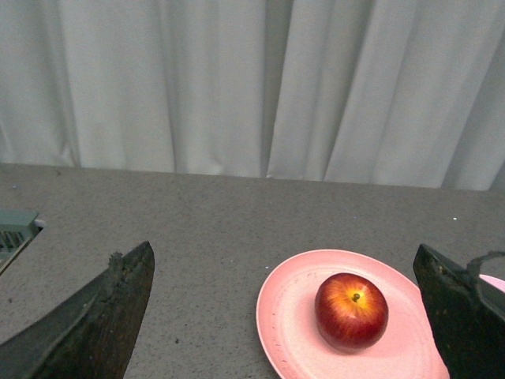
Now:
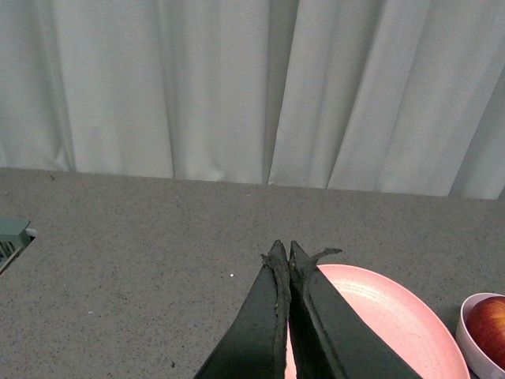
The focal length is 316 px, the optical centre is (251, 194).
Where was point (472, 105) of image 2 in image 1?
[461, 99]
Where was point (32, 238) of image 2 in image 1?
[41, 228]
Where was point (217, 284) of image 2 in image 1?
[218, 269]
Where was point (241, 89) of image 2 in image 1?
[239, 85]
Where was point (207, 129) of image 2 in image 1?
[207, 125]
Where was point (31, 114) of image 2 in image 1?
[38, 112]
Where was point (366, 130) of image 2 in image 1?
[360, 124]
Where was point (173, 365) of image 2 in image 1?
[177, 342]
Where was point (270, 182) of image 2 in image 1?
[268, 176]
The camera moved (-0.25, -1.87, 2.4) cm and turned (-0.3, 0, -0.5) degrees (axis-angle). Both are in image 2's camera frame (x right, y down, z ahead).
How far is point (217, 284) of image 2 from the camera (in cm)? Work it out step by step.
Match in image 1: (218, 269)
Lens distortion: small
With the camera's turn undone = (218, 269) rotated by (0.3, 0, 0.5) degrees = (217, 267)
Disparity in y = 267 - 284 = -17 px
Pixels from centre = 267 - 194 = 73 px
Depth = (focal length · move down - pixels from centre · move ahead) / disparity = (316 · (-1.87) - 73 · 2.4) / (-17) = (-590.92 - 175.2) / (-17) = -766.12 / (-17) = 45.1 cm
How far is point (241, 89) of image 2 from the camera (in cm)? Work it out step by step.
Match in image 1: (239, 85)
Lens distortion: small
With the camera's turn undone = (239, 85) rotated by (0.3, 0, 0.5) degrees = (240, 83)
Disparity in y = 83 - 89 = -6 px, too small to triangulate
Depth by eye ≈ 56.3 cm
